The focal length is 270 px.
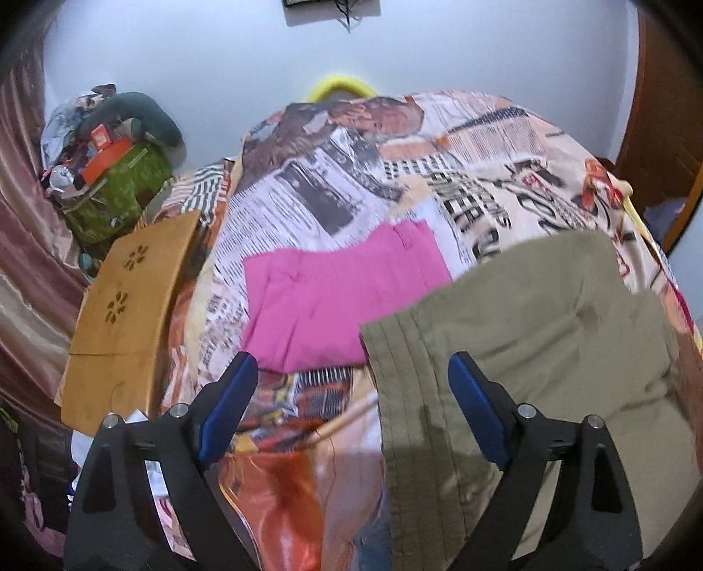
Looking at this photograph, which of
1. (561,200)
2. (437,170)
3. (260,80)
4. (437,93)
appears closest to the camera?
(561,200)

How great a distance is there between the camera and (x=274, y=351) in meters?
0.27

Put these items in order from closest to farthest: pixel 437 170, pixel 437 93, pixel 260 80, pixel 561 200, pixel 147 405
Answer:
1. pixel 147 405
2. pixel 561 200
3. pixel 437 170
4. pixel 437 93
5. pixel 260 80

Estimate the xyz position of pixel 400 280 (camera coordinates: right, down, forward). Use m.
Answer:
(0.054, -0.003, 0.297)

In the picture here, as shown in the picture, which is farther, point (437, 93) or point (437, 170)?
point (437, 93)

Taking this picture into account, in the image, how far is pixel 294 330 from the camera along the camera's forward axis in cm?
28.8

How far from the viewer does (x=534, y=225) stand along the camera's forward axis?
26.6 centimetres

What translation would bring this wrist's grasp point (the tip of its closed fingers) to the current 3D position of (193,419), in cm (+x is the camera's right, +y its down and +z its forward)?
(-4.7, 0.7, -6.7)

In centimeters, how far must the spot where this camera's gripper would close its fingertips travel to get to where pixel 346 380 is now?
16.1

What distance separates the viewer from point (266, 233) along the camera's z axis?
0.40 metres

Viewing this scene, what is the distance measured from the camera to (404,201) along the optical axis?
390 mm

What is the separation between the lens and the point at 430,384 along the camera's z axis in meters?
0.19

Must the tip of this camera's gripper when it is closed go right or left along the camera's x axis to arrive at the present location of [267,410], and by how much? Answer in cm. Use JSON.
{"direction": "left", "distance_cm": 8.5}

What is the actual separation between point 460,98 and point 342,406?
64.3 centimetres

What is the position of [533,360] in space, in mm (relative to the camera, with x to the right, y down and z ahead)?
(138, 59, 164)

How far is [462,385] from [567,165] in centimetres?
51.4

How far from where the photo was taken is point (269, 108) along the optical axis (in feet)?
3.55

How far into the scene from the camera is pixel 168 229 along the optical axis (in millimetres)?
512

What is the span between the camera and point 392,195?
41.8 centimetres

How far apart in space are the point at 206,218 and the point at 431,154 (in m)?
0.56

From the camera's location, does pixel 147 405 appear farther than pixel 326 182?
No

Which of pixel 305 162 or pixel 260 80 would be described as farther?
pixel 260 80

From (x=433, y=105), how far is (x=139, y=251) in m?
0.76

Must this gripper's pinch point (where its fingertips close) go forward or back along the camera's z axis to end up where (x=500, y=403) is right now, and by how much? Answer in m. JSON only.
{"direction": "back", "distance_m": 0.060}

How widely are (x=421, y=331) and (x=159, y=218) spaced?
0.74 metres

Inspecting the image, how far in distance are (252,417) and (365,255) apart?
0.23 metres

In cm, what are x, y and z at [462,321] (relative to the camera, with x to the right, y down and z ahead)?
(9.4, 3.3, 21.4)
